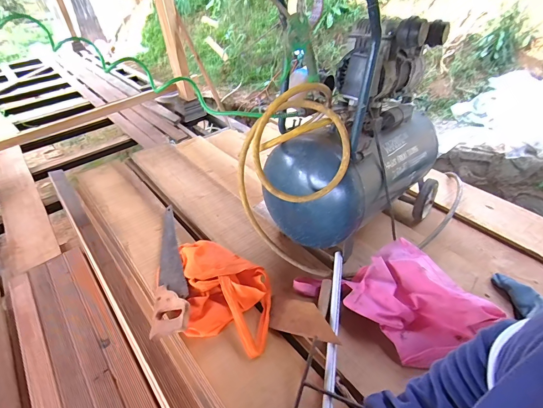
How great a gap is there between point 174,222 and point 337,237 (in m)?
0.581

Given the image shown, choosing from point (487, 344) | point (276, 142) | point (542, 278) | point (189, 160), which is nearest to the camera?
point (487, 344)

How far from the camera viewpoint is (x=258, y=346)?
708 millimetres

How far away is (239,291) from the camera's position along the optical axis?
0.778 m

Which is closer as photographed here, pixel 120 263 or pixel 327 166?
pixel 327 166

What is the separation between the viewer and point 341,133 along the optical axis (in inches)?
26.26

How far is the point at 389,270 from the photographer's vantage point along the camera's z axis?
786mm

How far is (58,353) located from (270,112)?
1036 mm

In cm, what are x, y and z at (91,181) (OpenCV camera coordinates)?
(-71.6, -8.8, 125.1)

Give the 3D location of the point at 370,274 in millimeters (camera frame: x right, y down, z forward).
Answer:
(246, 174, 794)

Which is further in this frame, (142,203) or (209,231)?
(142,203)

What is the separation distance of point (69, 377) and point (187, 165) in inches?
32.98

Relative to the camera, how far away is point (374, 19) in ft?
1.783

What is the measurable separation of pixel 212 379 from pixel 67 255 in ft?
3.382

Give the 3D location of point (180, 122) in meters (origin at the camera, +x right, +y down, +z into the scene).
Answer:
(-0.745, -0.660, 2.572)

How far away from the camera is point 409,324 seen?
0.700 meters

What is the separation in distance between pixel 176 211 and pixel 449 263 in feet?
2.948

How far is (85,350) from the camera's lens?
1.020 m

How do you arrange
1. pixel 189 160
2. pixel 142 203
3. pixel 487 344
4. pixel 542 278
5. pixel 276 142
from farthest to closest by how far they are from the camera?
1. pixel 189 160
2. pixel 142 203
3. pixel 542 278
4. pixel 276 142
5. pixel 487 344

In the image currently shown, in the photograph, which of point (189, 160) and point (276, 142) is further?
point (189, 160)

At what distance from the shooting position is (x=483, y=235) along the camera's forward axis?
3.489ft

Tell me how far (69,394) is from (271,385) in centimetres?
68.0

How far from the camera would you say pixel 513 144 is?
2.354 meters
